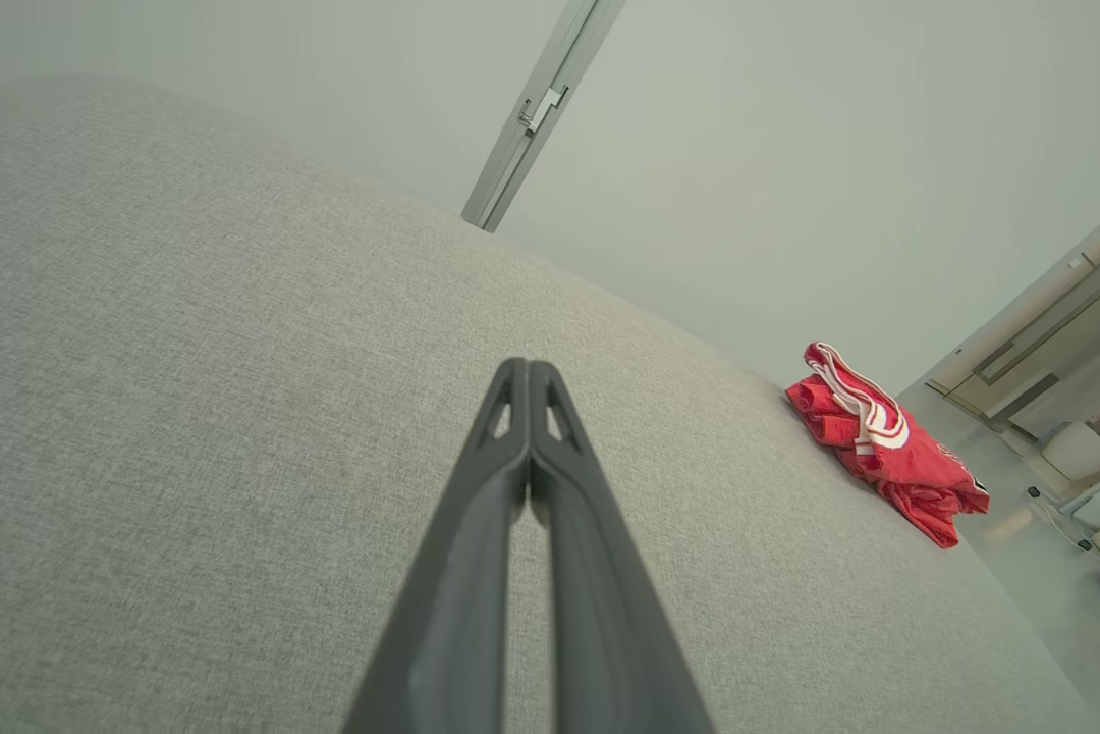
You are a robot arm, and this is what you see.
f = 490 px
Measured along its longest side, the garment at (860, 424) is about 7.9 inches.
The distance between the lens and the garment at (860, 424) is 18.9 inches.
